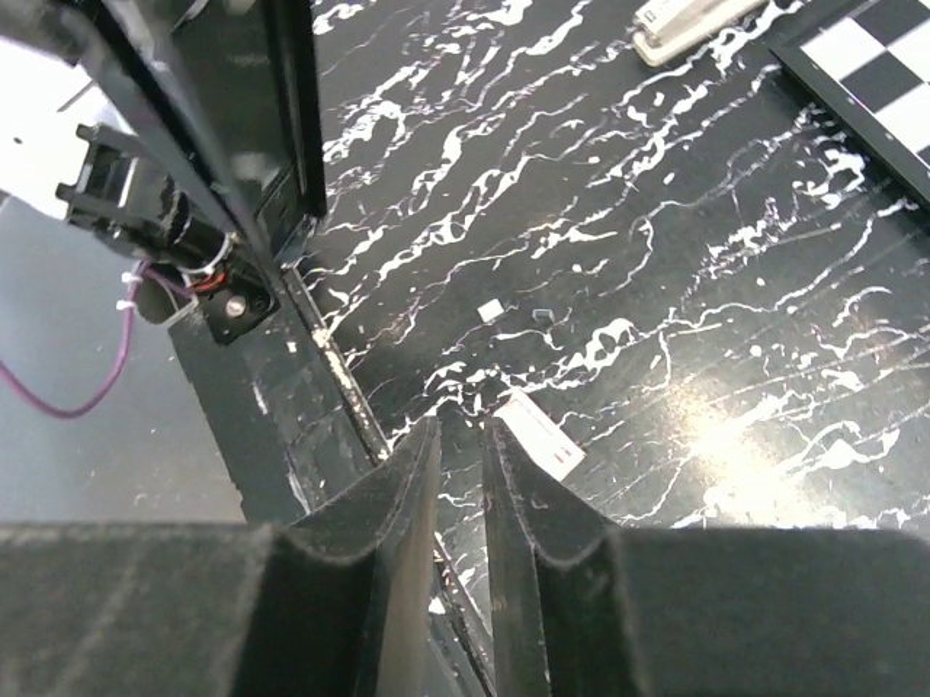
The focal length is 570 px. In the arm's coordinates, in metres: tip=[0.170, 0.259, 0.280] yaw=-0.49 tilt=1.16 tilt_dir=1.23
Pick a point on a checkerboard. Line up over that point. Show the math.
Checkerboard: at (860, 58)
Spot straight below the gripper: (583, 481)
Error right in the picture ~ 0.204 m
Error up in the picture ~ 0.274 m
Picture right, in the arm's axes = (cos(yaw), sin(yaw)) = (cos(-0.49), sin(-0.49)) = (0.882, -0.471)
Picture up, in the arm's axes = (-sin(yaw), cos(yaw)) = (0.471, 0.882)
Move = error right * picture right + error up * picture up = 0.204 * (0.882, -0.471) + 0.274 * (0.471, 0.882) = (0.309, 0.146) m
New position = tip + move = (0.170, 0.259) + (0.309, 0.146) = (0.479, 0.405) m
Length of the move = sqrt(0.309**2 + 0.146**2) = 0.342 m
Lined up before moving (within 0.02 m)? 0.342 >= 0.02, so no
